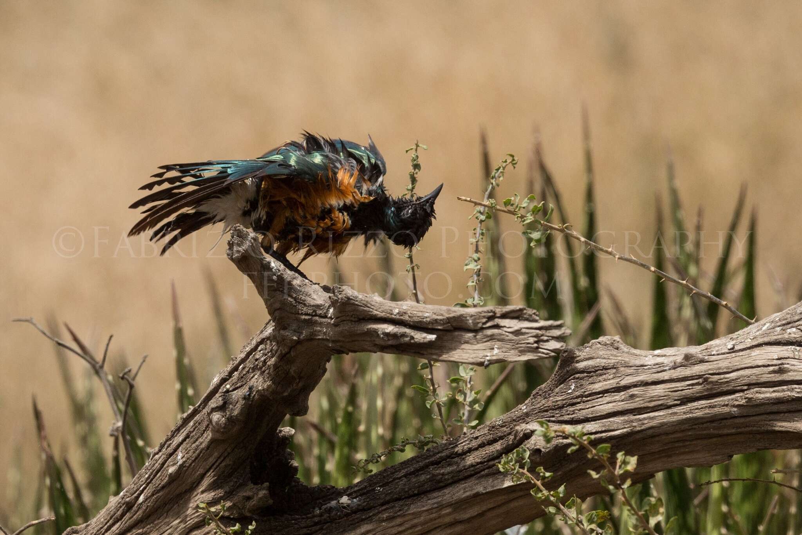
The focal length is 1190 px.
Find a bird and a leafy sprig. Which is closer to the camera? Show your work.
Bird: at (287, 200), depth: about 77.1 cm
Leafy sprig: at (482, 234), depth: about 68.3 cm
Comparison: 68.3 < 77.1
Closer to the camera: leafy sprig
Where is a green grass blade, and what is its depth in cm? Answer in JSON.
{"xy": [590, 234], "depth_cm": 86.6}
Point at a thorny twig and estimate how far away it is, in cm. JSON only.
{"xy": [621, 256], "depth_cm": 61.8}
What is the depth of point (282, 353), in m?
0.618
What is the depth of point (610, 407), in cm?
58.6
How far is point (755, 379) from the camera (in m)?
0.566
